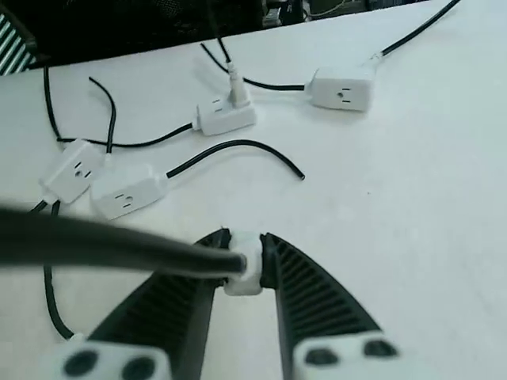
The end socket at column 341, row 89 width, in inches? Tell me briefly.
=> Best guess: 1.2 in.
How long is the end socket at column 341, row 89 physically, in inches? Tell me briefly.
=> My estimate is 1.9 in.
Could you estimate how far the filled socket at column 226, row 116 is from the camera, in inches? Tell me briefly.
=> Somewhere near 11.2 in.
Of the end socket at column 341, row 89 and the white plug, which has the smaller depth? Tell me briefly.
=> The white plug, it seems.
